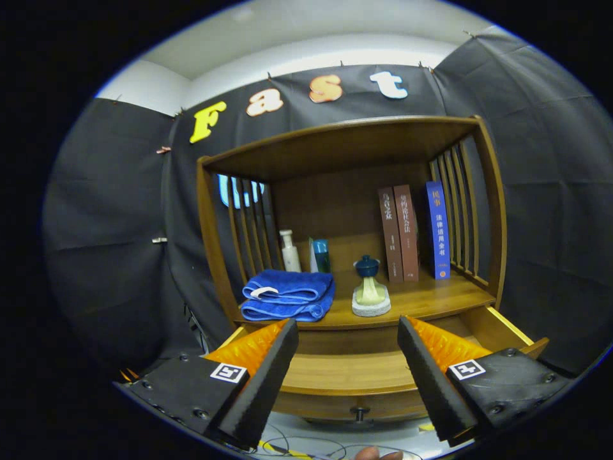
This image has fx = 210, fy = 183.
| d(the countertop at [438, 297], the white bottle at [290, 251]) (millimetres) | 397 |
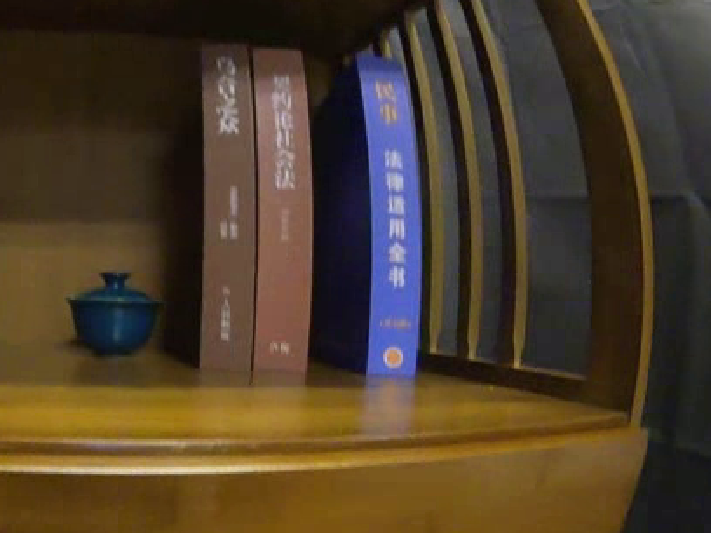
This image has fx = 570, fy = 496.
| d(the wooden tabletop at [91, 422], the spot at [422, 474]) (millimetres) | 120 |
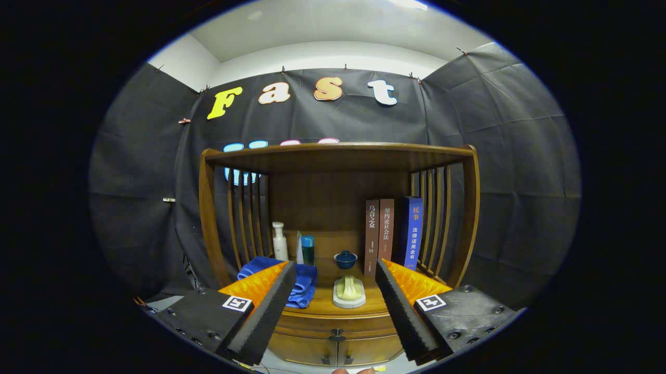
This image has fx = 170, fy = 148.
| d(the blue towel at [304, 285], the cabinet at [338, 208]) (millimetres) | 340 |
